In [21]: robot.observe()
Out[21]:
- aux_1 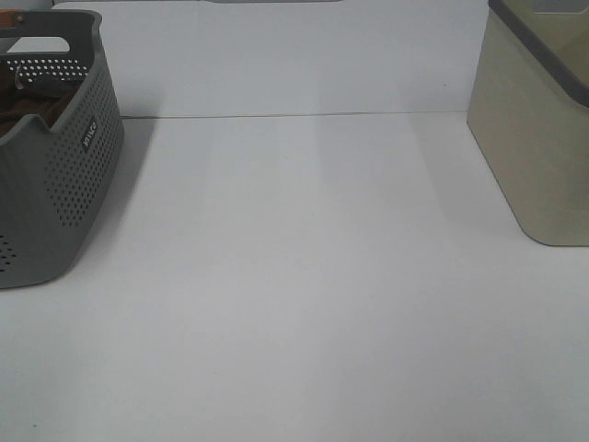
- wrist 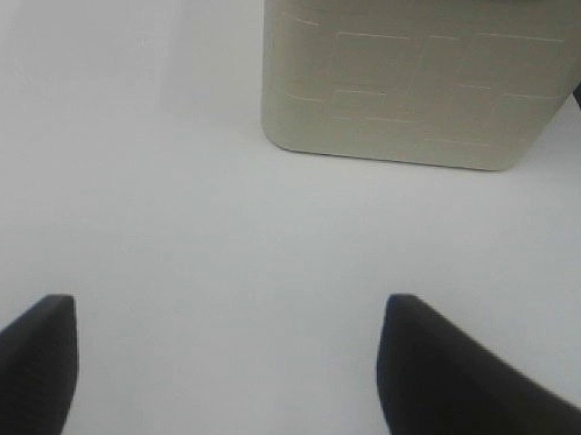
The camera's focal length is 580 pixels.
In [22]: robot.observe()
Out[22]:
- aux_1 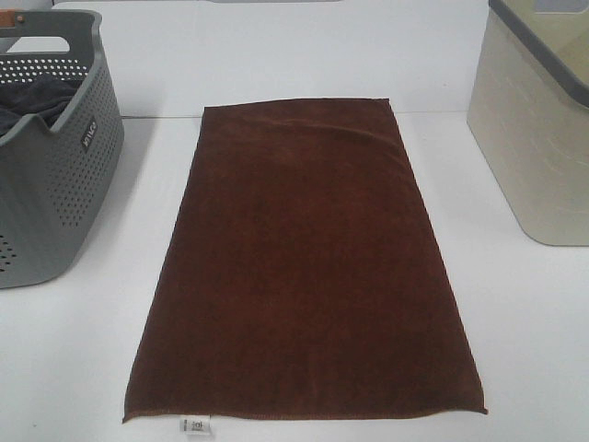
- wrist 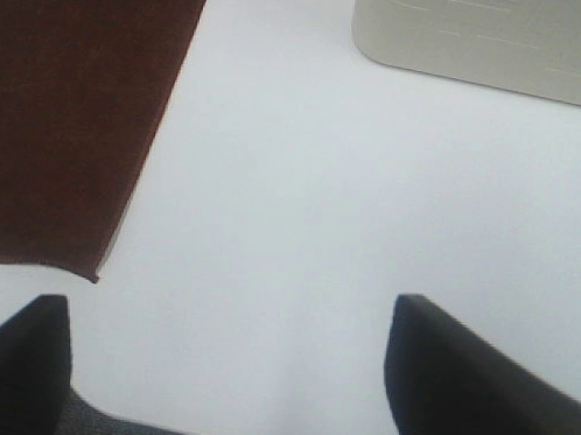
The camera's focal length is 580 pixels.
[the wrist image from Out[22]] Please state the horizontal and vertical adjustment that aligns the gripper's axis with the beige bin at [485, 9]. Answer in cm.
right by 15.5, then up by 4.6

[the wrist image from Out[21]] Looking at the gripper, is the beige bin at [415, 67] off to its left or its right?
right

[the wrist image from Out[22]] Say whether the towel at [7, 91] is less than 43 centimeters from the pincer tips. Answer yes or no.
yes

